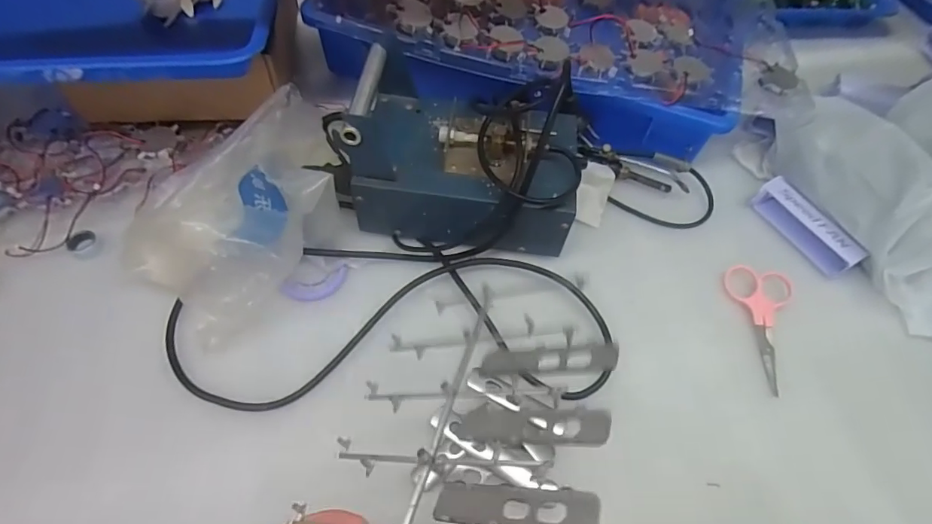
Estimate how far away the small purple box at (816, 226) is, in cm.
45.4
